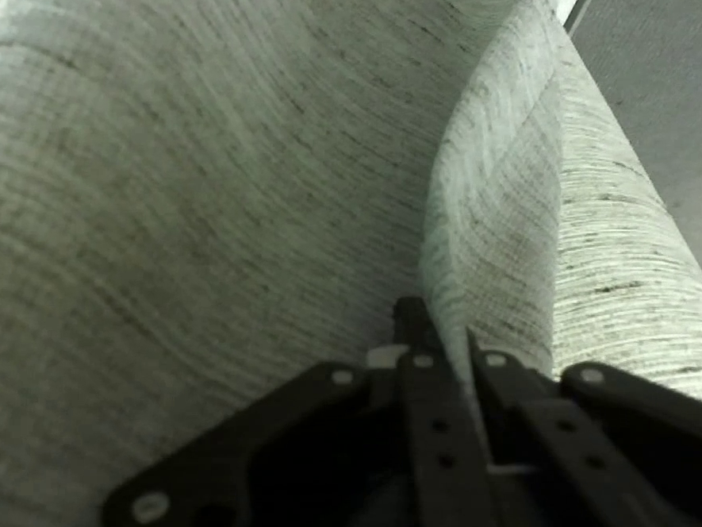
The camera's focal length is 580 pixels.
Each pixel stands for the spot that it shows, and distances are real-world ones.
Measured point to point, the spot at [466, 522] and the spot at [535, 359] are 8.6 cm apart.
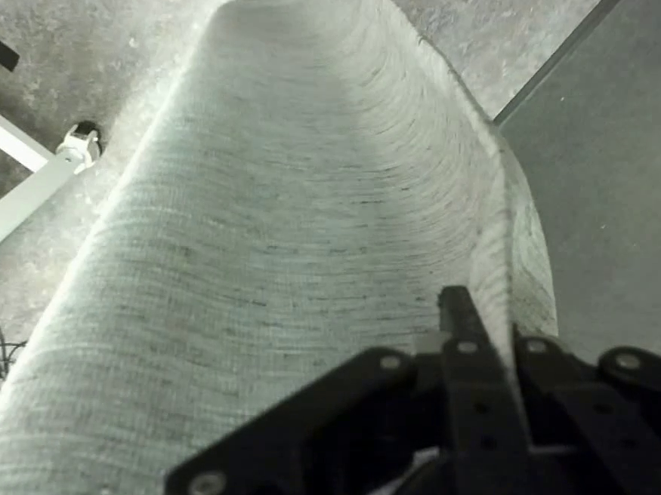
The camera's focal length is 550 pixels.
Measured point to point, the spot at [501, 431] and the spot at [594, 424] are 1.6 cm apart.
